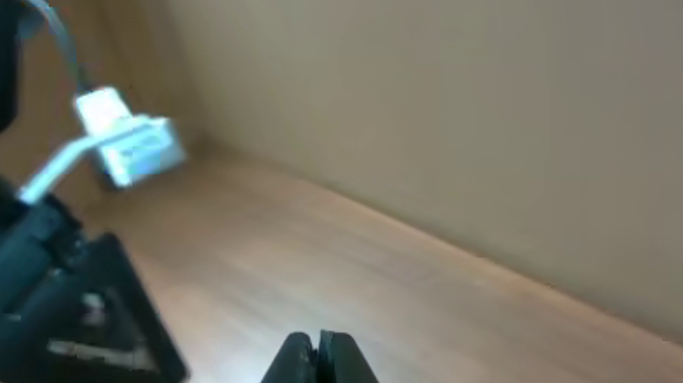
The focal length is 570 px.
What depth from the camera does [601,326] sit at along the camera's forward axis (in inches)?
25.37

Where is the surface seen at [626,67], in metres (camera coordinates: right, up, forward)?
(0.249, 0.109, 0.493)

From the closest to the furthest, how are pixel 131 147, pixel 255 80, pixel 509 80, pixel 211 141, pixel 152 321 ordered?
pixel 152 321
pixel 131 147
pixel 509 80
pixel 255 80
pixel 211 141

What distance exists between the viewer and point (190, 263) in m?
0.835

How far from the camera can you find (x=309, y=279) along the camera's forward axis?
2.542ft

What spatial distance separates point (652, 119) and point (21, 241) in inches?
19.64

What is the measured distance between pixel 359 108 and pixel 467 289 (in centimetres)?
27.4

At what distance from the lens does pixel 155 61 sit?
0.994 metres

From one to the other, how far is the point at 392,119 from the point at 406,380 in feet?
1.035

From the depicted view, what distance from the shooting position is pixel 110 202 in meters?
0.996

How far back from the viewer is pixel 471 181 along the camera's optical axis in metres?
0.702

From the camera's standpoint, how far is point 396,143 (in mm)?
756

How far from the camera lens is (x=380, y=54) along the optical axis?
2.238ft

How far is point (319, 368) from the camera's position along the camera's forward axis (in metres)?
0.087

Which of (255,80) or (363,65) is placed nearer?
(363,65)

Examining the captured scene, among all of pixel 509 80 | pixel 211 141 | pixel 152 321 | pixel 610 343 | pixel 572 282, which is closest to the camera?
pixel 152 321

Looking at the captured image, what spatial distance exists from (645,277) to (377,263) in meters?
0.318

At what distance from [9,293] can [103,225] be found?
78.0 centimetres

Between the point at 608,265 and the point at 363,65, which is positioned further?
the point at 363,65

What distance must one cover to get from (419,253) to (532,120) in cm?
26.1

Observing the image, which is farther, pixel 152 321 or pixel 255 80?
pixel 255 80

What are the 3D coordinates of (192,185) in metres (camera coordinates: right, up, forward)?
(-0.265, 0.012, 0.999)

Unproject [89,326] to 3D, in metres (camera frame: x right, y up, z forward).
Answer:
(-0.101, -0.054, 0.226)
